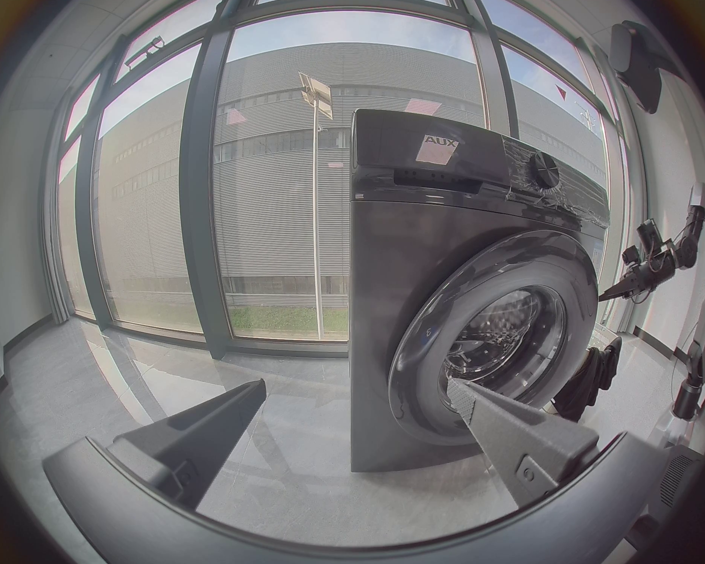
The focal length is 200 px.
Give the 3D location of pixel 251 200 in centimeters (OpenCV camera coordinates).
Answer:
(-47.2, -38.3, 81.6)

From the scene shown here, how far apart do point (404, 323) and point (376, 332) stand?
42 mm

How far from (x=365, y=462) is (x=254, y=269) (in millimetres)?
911

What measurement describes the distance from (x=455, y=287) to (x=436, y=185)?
0.415ft

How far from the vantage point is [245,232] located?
0.860 meters

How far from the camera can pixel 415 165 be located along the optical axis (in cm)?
19.9

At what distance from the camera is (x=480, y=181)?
0.668 ft

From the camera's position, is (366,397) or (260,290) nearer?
(366,397)

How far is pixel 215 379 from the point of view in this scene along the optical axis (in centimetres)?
76.6

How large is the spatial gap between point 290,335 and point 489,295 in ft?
3.236

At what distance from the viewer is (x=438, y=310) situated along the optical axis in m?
0.228

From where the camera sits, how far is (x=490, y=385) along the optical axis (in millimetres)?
382

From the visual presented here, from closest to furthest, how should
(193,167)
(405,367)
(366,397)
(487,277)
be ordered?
(487,277), (405,367), (366,397), (193,167)

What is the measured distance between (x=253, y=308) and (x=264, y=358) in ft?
0.915

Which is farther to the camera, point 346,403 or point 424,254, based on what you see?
point 346,403

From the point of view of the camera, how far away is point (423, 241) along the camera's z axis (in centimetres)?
23.5

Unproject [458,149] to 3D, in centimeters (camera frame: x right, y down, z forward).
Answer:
(13.1, -16.6, 19.6)

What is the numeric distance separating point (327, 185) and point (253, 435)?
3.387ft

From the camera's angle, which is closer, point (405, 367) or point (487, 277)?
point (487, 277)

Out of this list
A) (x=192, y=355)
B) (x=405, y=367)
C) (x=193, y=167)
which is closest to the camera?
(x=405, y=367)

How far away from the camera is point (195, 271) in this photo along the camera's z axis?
0.758 metres

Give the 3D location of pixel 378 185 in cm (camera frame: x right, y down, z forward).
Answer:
(3.1, -11.4, 21.4)

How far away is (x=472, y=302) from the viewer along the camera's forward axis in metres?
0.234
